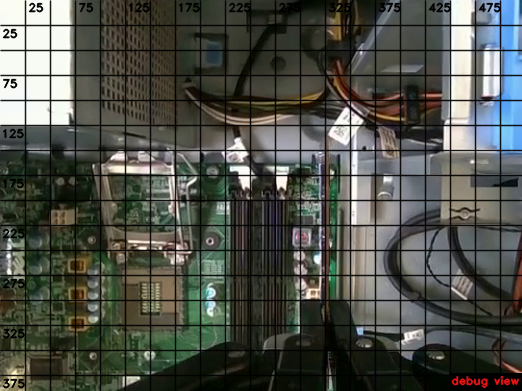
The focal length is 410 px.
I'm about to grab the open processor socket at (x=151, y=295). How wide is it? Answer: around 1.5in
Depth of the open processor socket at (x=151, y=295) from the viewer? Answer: around 10.3in
